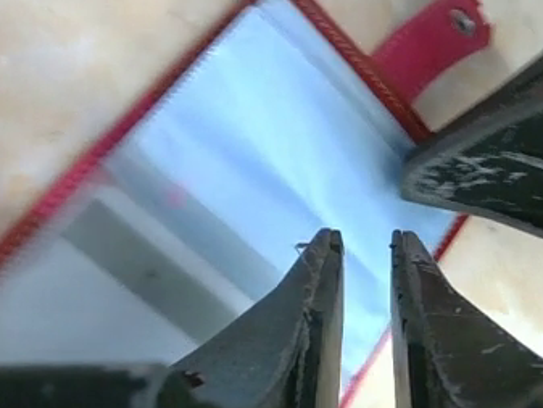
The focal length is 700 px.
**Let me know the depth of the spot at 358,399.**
It's 21.7 cm away.

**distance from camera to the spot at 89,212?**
Close to 19.2 cm.

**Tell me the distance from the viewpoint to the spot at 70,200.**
It's 19.0 cm away.

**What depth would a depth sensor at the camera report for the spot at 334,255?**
It's roughly 13.2 cm from the lens.

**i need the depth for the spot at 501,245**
I'd estimate 24.3 cm.

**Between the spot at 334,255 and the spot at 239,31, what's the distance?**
My estimate is 9.9 cm.

